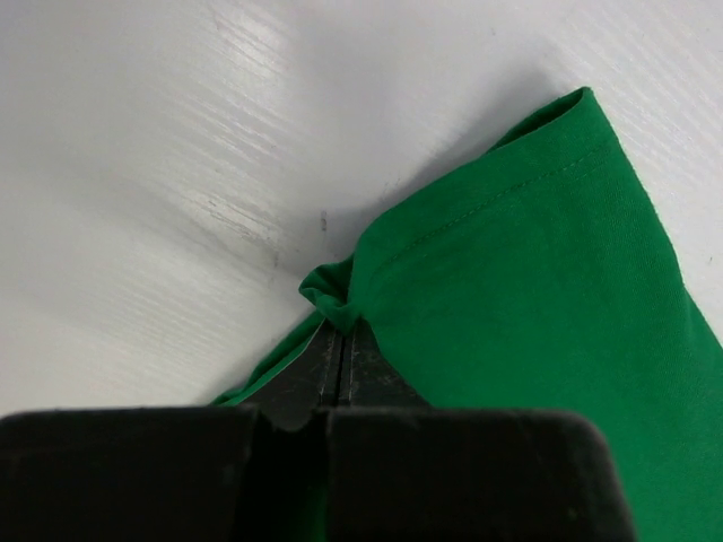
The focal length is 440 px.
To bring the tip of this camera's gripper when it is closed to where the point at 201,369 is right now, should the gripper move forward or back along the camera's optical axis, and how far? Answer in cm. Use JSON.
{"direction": "forward", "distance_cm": 2.7}

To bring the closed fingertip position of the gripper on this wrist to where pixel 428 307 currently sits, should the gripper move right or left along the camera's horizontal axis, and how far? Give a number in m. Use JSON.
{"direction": "right", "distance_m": 0.029}

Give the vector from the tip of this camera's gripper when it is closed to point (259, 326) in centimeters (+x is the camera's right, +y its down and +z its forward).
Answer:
(-3.5, 0.3, 2.0)

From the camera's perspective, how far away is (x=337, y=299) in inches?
5.95

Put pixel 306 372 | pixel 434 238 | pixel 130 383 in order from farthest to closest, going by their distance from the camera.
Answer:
pixel 130 383, pixel 434 238, pixel 306 372

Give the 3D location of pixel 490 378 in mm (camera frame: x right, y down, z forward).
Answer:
(50, 40, 173)

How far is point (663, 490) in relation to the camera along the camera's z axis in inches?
8.27

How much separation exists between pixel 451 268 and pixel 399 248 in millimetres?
20

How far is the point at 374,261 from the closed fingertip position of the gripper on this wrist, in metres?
0.024

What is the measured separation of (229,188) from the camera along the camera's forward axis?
0.483ft

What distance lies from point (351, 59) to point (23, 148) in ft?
0.352

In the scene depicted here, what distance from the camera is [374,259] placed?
0.496 ft

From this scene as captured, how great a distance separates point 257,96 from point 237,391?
11.3cm

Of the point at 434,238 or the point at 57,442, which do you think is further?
the point at 434,238

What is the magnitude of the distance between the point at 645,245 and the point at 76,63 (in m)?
0.192

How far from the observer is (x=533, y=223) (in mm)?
147

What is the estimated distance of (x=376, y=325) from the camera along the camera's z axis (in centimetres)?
16.1

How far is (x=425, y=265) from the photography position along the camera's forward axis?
15.3 centimetres

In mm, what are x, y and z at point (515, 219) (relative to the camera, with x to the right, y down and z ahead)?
(50, -19, 147)

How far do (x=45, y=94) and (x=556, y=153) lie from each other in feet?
0.518

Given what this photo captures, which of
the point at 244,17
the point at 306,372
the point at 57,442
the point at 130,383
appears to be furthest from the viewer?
the point at 130,383

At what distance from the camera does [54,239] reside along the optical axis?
0.151m

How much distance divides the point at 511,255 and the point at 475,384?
5.5 cm

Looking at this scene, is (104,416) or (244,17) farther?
(244,17)

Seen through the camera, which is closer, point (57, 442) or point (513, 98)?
point (57, 442)

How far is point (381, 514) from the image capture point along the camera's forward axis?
29 mm

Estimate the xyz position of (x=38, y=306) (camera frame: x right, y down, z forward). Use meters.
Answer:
(-0.120, 0.011, 0.161)
